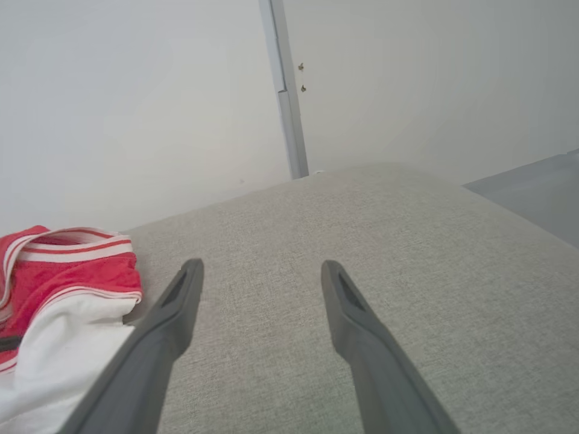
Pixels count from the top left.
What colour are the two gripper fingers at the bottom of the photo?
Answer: Dark grey
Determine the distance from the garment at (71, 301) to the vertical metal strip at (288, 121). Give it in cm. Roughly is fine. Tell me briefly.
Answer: Best guess: 48 cm.
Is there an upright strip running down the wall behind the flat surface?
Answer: Yes, an upright strip runs down the wall behind the surface.
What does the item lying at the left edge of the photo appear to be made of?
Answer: It appears to be made of soft fabric.
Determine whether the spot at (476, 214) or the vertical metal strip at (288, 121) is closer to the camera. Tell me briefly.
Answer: Pretty sure it's the spot at (476, 214).
